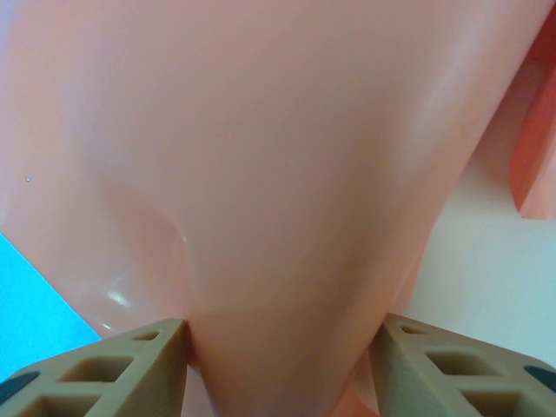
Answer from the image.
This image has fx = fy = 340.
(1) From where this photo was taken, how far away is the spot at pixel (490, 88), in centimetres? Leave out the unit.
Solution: 6
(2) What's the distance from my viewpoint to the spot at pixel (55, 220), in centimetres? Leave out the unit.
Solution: 12
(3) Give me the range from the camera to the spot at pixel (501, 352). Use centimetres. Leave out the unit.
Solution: 7
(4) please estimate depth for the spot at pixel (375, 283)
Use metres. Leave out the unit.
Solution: 0.07
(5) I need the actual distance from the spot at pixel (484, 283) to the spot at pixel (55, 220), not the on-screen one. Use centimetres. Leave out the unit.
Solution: 15
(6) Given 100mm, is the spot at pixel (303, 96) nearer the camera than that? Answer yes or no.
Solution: yes
